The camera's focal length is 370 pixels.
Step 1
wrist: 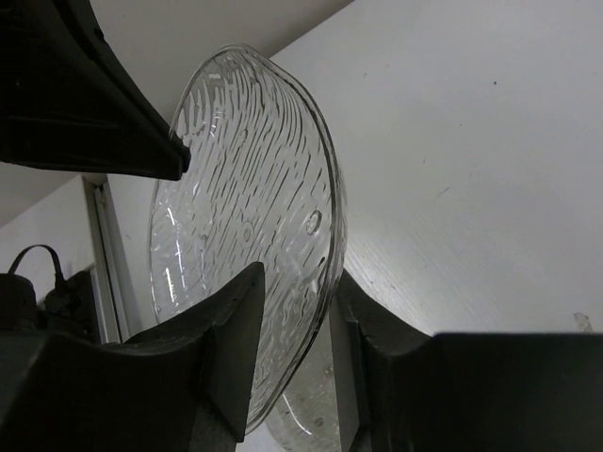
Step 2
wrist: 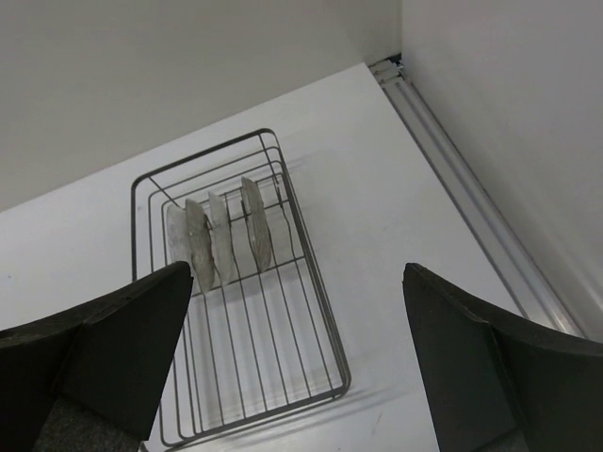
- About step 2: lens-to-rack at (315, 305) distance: 53.6 cm
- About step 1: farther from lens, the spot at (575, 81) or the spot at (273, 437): the spot at (575, 81)
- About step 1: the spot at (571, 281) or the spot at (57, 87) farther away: the spot at (571, 281)
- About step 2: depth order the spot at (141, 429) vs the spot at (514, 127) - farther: the spot at (514, 127)
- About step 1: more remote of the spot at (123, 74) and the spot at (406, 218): the spot at (406, 218)
